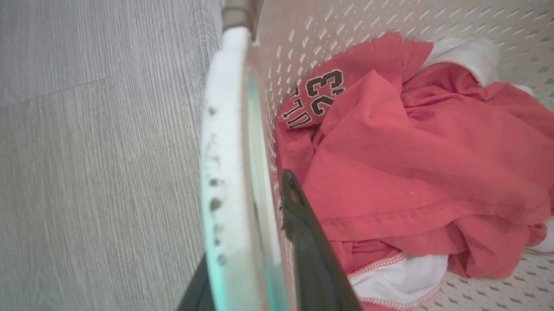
Q1. Does the spot at pixel x=399, y=116 sit beyond the 7 cm mark from the camera?
A1. yes

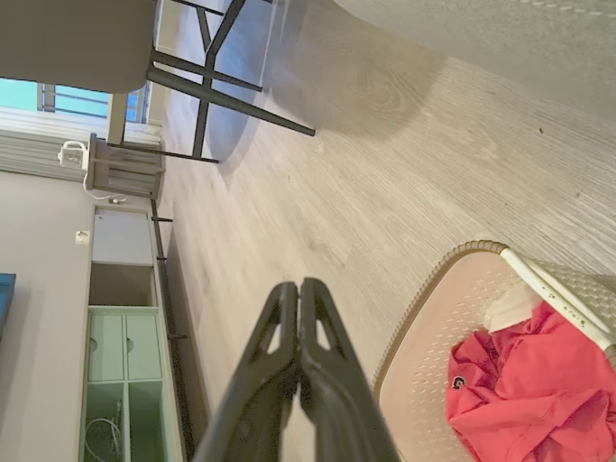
Q2. Does the spot at pixel x=231, y=210 sit beyond the 100 cm mark from the camera?
A2. yes

